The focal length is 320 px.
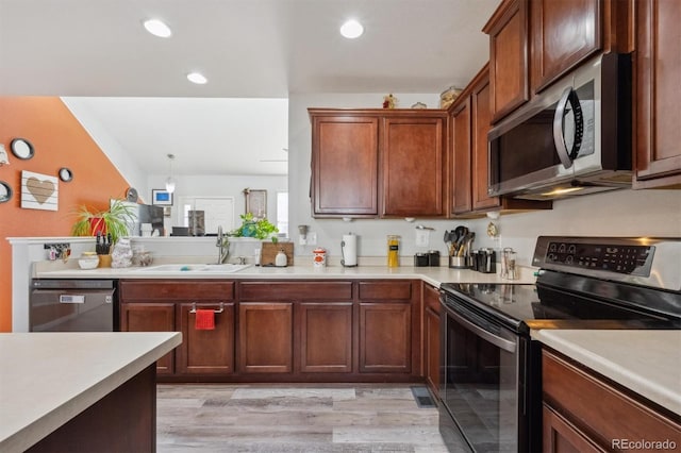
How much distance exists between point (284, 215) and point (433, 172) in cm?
646

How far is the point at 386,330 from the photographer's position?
2420mm

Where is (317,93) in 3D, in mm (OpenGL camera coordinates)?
(-219, 1280, -3061)

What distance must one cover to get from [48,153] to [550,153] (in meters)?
5.67

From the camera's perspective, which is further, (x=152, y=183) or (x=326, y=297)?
(x=152, y=183)

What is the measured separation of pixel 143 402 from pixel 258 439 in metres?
1.25

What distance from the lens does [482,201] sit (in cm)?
207

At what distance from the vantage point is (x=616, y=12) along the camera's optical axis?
103 cm

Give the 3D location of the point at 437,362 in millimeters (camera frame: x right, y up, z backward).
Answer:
(643, -895, -2107)

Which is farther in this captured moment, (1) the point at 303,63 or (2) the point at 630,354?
(1) the point at 303,63

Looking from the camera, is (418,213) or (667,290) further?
(418,213)

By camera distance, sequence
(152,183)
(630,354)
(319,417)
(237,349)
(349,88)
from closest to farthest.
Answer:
1. (630,354)
2. (319,417)
3. (237,349)
4. (349,88)
5. (152,183)

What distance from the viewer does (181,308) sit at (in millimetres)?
2412

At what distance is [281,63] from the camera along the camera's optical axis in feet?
8.33

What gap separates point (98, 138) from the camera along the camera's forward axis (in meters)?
5.41

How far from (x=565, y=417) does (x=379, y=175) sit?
2.06 meters

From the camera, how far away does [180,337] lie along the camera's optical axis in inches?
35.9

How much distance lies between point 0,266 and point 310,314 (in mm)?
3668

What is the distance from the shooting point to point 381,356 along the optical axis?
2.42 meters

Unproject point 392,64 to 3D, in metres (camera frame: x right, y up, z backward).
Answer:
(0.41, 1.29, -2.55)

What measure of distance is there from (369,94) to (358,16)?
110 centimetres

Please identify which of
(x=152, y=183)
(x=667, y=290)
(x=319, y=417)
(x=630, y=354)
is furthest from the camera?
(x=152, y=183)

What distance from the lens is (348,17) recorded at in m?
2.02
